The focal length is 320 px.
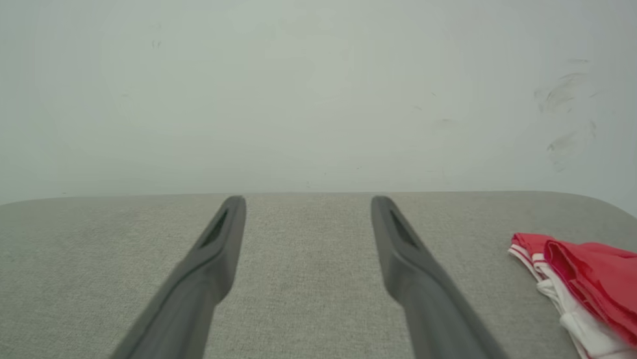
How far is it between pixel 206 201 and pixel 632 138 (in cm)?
75.4

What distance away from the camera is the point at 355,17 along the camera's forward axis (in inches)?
21.85

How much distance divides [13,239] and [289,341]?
45.7cm

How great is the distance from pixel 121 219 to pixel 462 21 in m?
0.628

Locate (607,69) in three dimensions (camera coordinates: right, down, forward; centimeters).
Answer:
(48.3, -18.3, 53.5)

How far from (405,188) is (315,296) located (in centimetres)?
42.9

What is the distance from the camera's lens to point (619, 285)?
232 millimetres

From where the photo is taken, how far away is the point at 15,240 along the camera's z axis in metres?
0.414

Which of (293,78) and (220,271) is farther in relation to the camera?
(293,78)

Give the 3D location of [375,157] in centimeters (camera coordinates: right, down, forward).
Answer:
(11.4, -4.5, 64.7)

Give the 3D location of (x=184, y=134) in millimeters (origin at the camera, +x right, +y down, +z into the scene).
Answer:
(-292, -99, 676)

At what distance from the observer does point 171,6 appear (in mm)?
582

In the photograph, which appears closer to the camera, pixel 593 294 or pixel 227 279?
pixel 227 279

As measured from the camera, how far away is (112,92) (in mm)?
662

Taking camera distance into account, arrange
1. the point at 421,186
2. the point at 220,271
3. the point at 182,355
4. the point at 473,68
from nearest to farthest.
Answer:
the point at 182,355 < the point at 220,271 < the point at 473,68 < the point at 421,186

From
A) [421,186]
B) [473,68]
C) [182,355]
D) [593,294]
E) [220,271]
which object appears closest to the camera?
[182,355]

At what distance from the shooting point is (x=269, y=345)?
241 mm

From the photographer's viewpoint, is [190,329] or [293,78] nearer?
[190,329]

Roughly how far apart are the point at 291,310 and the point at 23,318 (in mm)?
260

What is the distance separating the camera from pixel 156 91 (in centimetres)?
64.8

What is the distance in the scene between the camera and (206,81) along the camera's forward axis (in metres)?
0.627

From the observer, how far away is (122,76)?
64.5 cm

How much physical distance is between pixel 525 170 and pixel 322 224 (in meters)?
0.454
